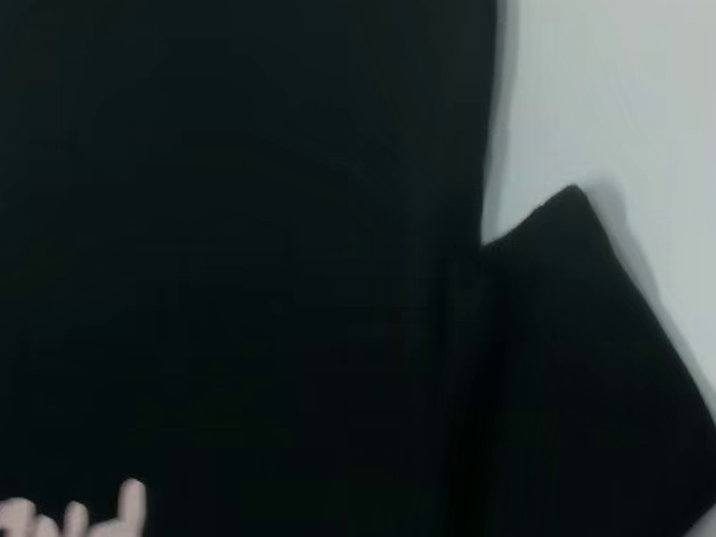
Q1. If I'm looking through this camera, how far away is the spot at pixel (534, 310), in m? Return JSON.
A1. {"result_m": 0.315}

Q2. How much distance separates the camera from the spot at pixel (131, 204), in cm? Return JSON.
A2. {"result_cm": 49.3}

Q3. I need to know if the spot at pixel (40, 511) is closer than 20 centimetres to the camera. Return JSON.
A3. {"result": false}

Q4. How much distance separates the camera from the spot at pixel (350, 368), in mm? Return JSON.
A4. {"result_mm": 360}

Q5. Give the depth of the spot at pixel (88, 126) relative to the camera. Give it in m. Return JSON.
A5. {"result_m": 0.549}

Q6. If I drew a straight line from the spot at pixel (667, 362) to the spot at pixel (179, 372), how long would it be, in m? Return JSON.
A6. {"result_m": 0.215}

